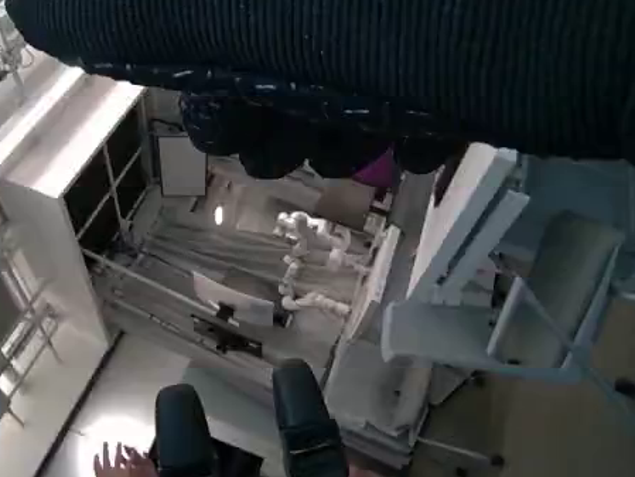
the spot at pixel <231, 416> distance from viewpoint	420.8 centimeters
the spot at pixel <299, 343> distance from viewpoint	430.5 centimeters
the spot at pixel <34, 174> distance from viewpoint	294.1 centimeters
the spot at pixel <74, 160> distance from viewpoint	302.6 centimeters
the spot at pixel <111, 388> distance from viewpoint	420.7 centimeters
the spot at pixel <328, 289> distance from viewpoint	434.9 centimeters
